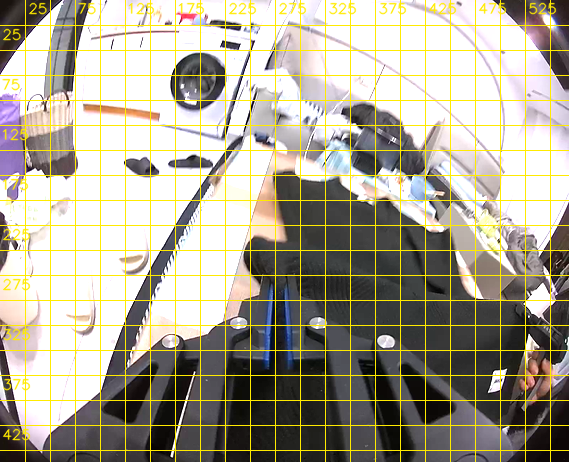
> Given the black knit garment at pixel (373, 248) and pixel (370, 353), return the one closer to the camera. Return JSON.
{"value": "pixel (370, 353)"}
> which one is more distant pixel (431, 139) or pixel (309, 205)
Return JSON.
{"value": "pixel (431, 139)"}
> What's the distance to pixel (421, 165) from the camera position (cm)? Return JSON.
{"value_cm": 158}
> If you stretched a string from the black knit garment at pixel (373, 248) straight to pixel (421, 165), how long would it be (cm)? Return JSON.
{"value_cm": 170}
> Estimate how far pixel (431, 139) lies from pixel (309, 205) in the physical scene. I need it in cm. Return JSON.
{"value_cm": 280}
